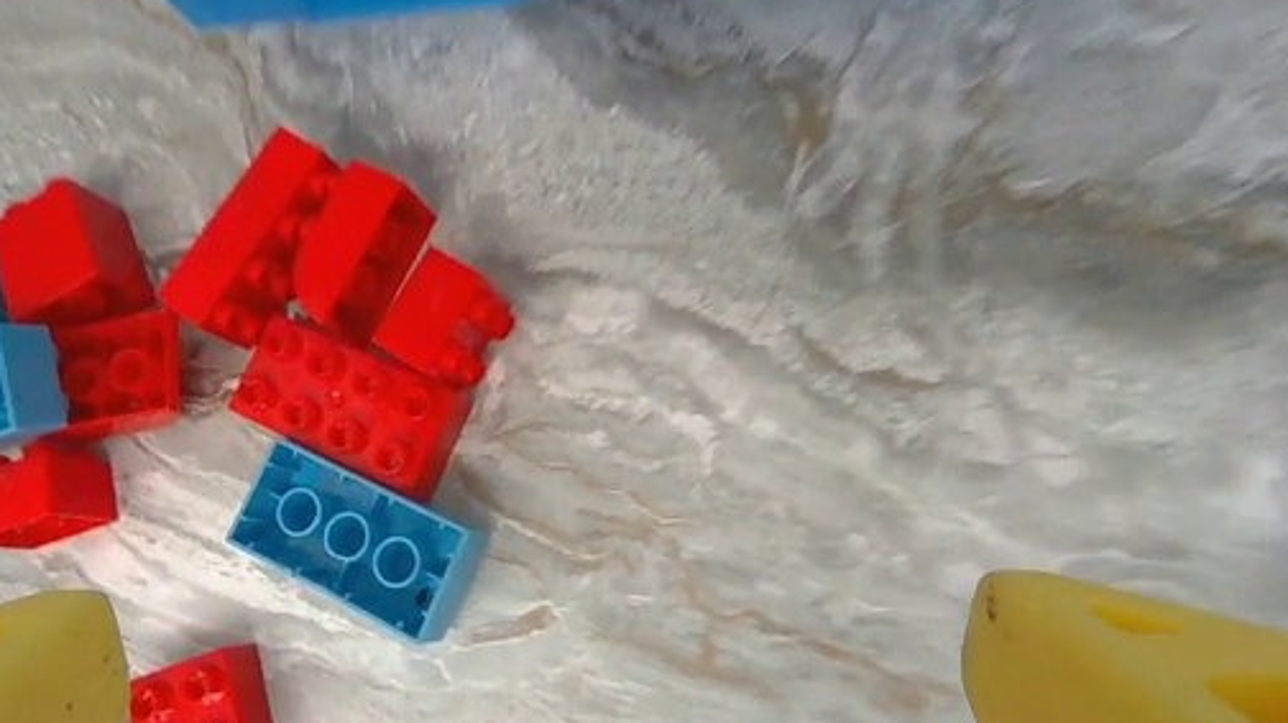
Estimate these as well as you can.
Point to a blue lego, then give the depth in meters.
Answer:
(359,537), 0.278 metres
